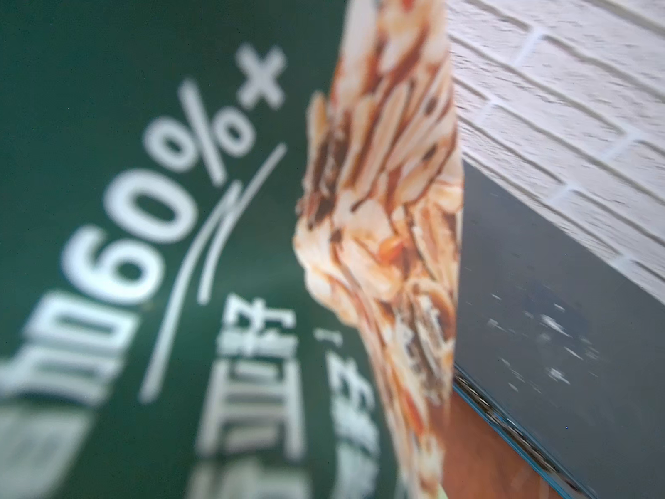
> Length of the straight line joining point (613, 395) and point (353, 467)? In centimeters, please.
43.0
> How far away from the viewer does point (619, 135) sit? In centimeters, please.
39.1
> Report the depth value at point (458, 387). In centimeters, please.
34.2
